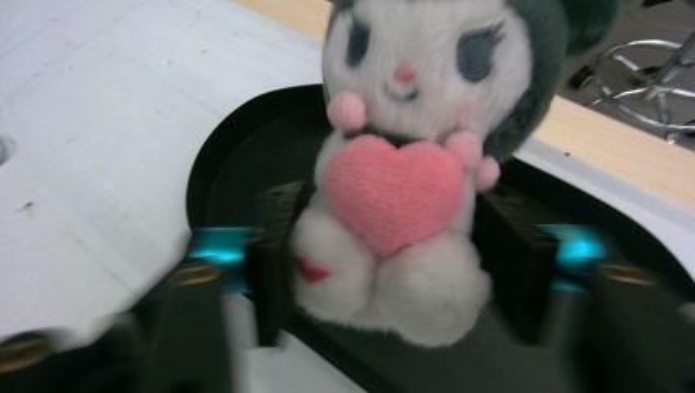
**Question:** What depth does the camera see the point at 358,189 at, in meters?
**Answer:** 0.08 meters.

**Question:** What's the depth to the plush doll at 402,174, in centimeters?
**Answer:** 8 centimeters.

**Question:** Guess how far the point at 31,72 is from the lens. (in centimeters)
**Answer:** 32 centimeters.

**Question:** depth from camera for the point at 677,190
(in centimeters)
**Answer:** 24 centimeters.

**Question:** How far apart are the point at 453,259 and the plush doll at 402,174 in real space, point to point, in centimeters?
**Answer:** 2 centimeters.

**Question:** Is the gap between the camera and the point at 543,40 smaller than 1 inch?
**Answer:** No.

